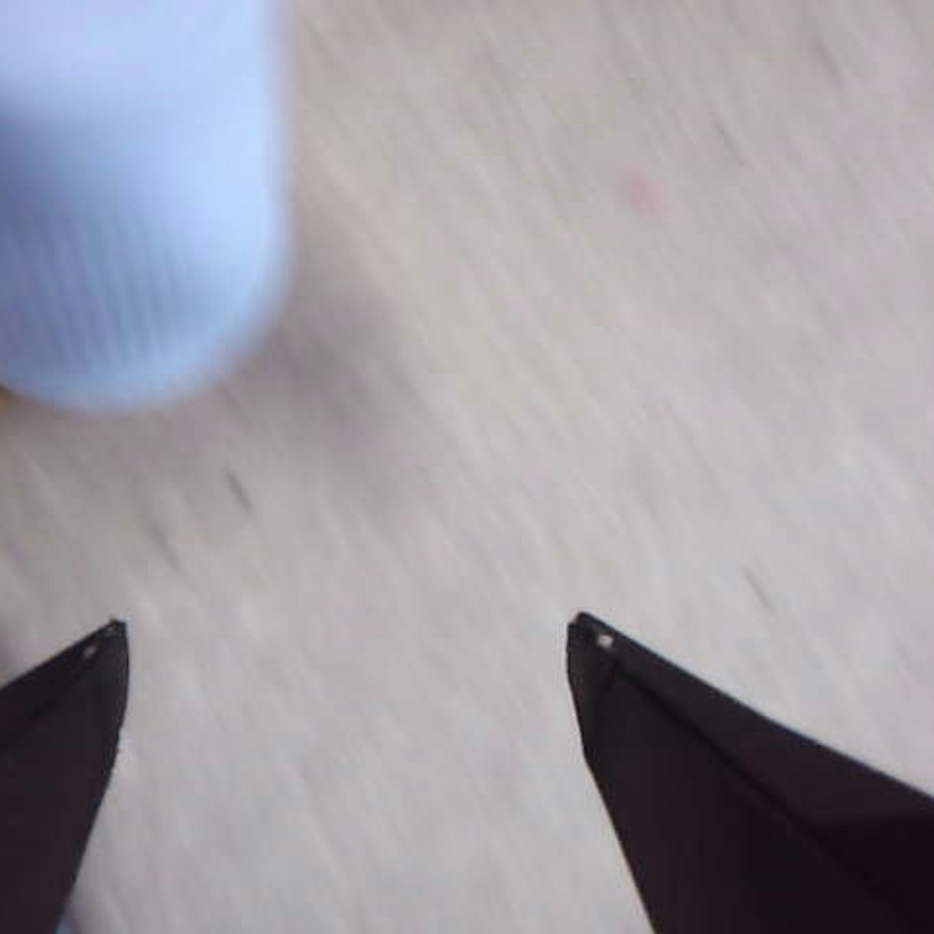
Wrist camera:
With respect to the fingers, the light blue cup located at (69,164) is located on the left.
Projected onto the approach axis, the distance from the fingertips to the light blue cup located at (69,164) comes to 0.9 cm.
